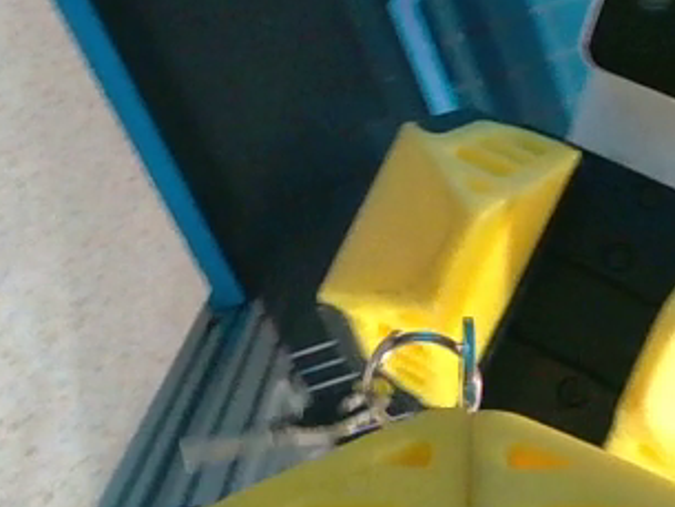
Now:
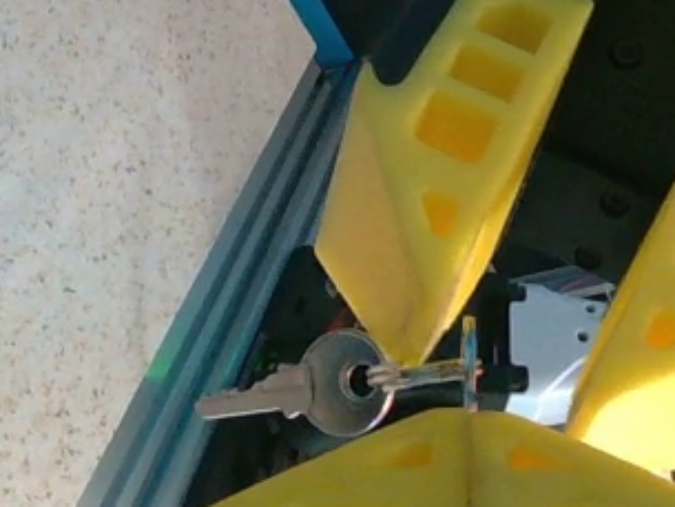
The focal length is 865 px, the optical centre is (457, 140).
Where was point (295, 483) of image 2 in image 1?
on the gripper
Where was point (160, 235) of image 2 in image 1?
[39, 501]
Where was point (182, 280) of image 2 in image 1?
out of view
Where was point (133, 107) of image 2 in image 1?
[23, 358]
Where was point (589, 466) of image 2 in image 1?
on the gripper
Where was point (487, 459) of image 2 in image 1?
on the gripper
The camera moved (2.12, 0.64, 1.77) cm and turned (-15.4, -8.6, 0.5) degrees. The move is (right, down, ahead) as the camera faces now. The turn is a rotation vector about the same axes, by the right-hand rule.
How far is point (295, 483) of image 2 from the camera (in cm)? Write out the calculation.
In image 1: it moves with the camera, so can't triangulate
Depth ≈ 7.3 cm
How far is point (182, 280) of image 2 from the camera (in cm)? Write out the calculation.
In image 1: out of view, so can't triangulate
Depth ≈ 45.4 cm
